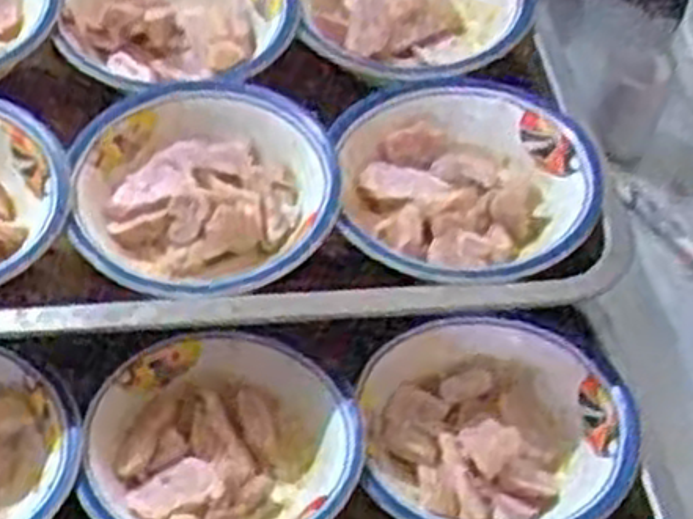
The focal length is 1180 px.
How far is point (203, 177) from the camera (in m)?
0.54
